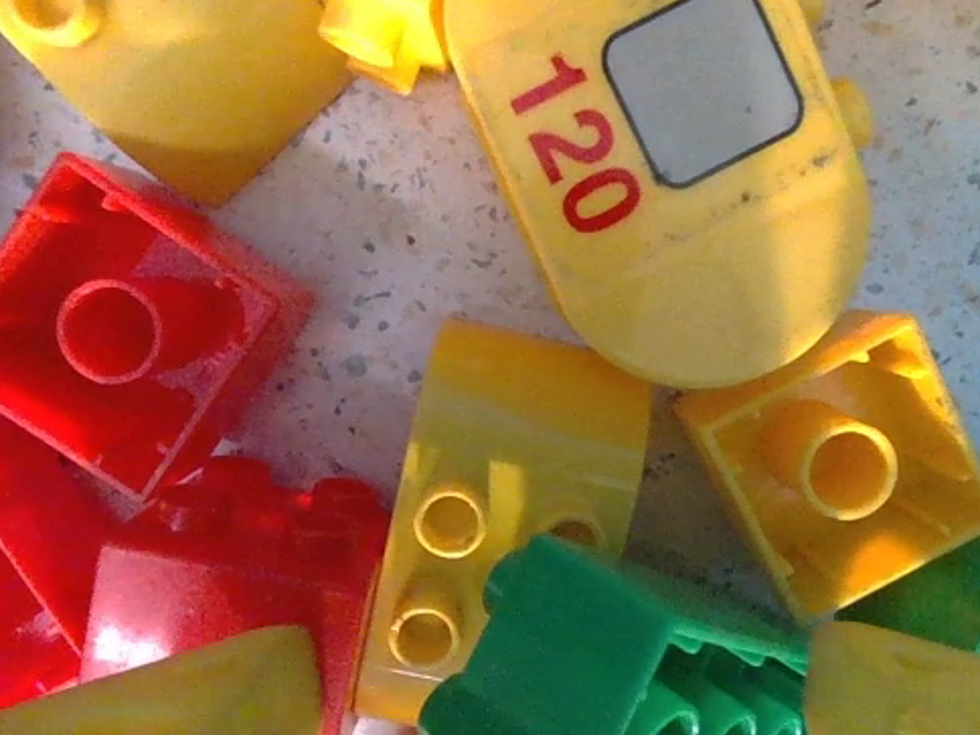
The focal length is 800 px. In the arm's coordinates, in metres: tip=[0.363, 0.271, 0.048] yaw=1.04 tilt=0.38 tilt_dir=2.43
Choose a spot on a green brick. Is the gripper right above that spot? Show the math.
Green brick: pixel (598, 687)
Going straight down, the gripper lands at: (561, 664)
Gap right in the image ≈ 0.002 m
Gap up in the image ≈ 0.007 m, ignoring height (the point only appears below the landing spot because of the viewpoint)
Image right, in the arm's axes = (cos(yaw), sin(yaw)) = (cos(1.04), sin(1.04)) = (0.506, 0.862)
Image up, in the arm's axes = (-sin(yaw), cos(yaw)) = (-0.862, 0.506)
Move = gap right × image right + gap up × image up = 0.002 × (0.506, 0.862) + 0.007 × (-0.862, 0.506) = (-0.005, 0.005) m
New position = tip + move = (0.363, 0.271) + (-0.005, 0.005) = (0.358, 0.276) m
Distance to move = √((-0.005)² + 0.005²) = 0.007 m
Lined up (within 0.02 m)? 0.007 < 0.02, so yes
